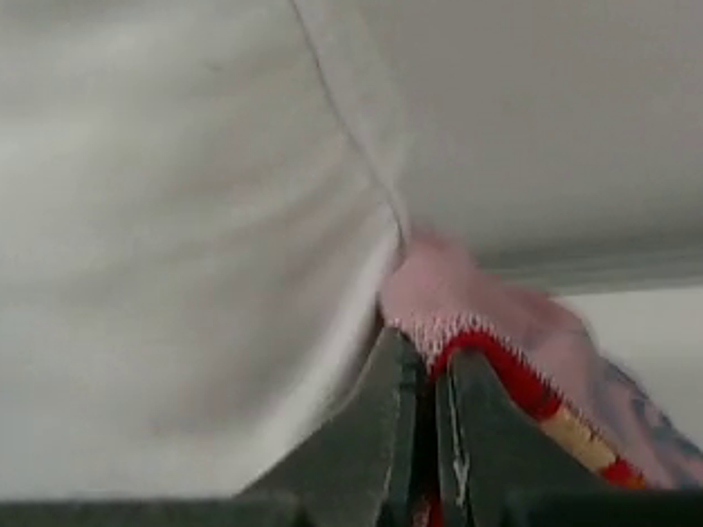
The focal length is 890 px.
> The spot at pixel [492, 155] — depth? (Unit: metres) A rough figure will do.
Around 0.88 meters.
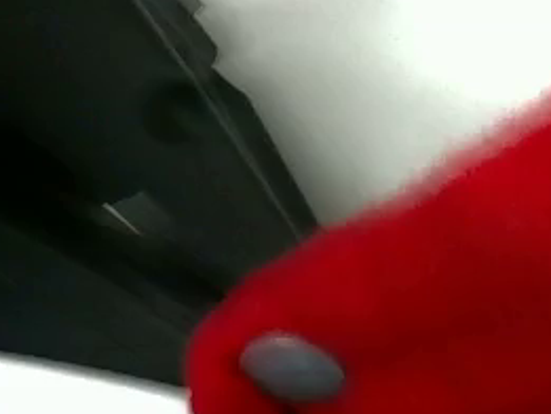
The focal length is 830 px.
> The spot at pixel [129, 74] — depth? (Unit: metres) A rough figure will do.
Around 0.10 meters.
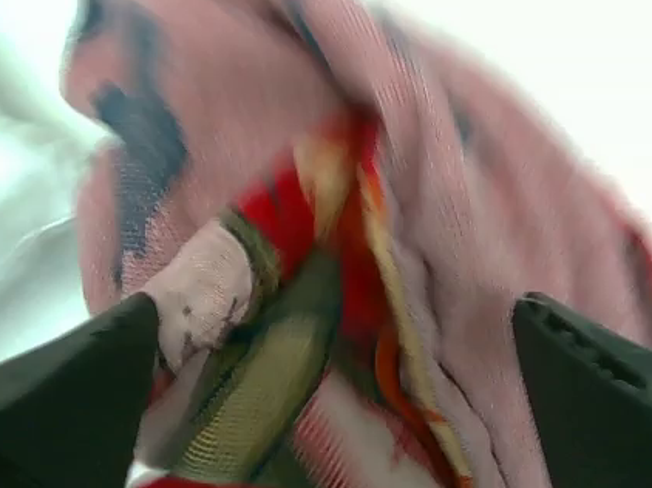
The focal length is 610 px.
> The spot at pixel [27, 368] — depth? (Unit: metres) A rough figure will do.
Around 0.10 meters.
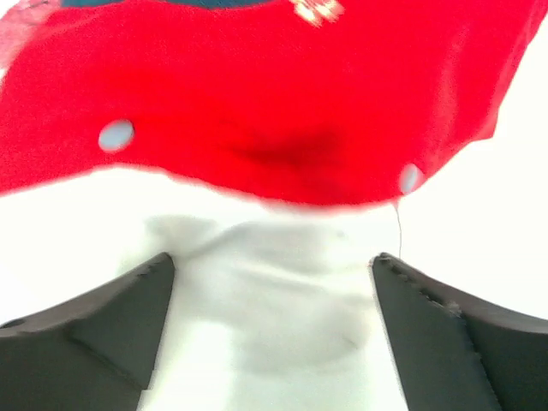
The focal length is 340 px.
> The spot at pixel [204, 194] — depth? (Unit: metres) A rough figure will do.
Around 0.15 meters.
